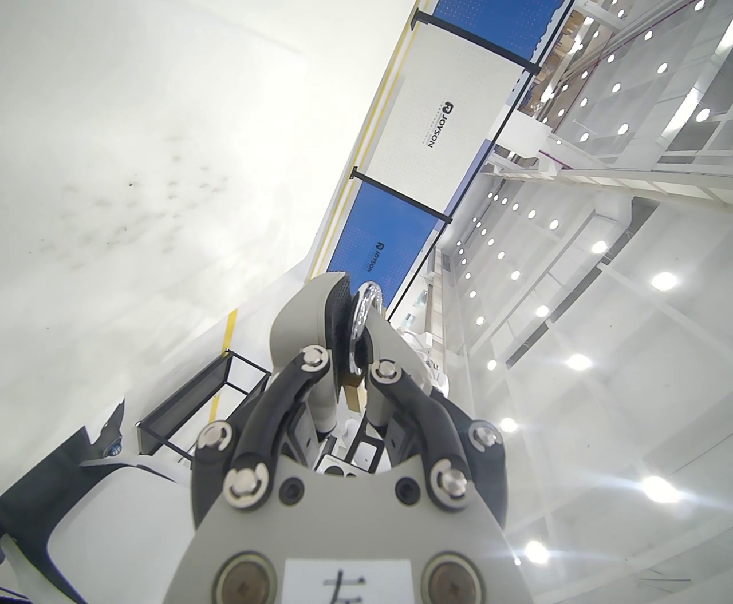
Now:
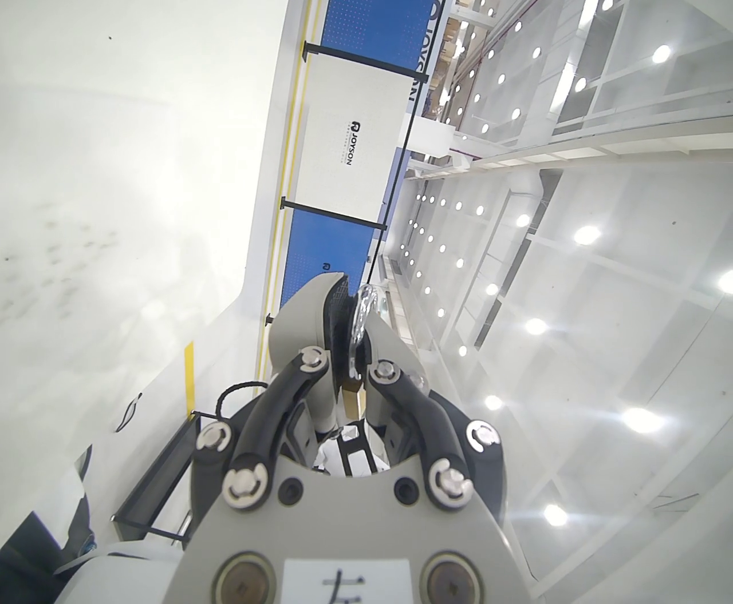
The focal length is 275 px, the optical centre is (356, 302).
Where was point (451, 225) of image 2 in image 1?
[517, 233]
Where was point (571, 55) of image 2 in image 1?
[700, 81]
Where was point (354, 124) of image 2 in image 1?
[446, 105]
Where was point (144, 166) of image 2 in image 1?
[266, 116]
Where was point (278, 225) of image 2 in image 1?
[343, 194]
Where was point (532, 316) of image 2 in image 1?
[577, 351]
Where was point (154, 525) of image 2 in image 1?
[171, 439]
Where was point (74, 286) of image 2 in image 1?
[181, 223]
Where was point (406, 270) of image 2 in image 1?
[456, 268]
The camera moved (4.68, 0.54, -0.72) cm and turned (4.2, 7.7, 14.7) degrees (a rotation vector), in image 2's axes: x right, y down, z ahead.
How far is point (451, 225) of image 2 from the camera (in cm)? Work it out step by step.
Same point in image 1: (517, 233)
Lens distortion: small
With the camera's turn undone = (517, 233) rotated by (-4.2, -7.7, -14.7) degrees = (451, 227)
Shift in y = 227 - 225 = 2 px, too small to triangulate
Depth ≈ 746.9 cm
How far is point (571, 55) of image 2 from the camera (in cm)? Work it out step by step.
Same point in image 1: (700, 81)
Lens distortion: too large to triangulate
Depth ≈ 411.4 cm
